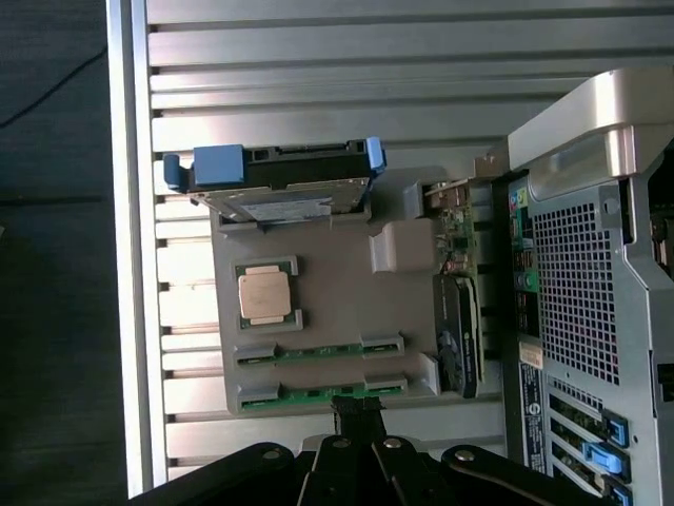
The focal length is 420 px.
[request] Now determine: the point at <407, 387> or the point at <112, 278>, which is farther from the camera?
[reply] point at <112, 278>
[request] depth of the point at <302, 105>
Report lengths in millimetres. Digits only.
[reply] 386
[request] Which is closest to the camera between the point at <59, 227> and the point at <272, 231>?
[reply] point at <272, 231>
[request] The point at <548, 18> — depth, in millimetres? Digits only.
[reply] 394
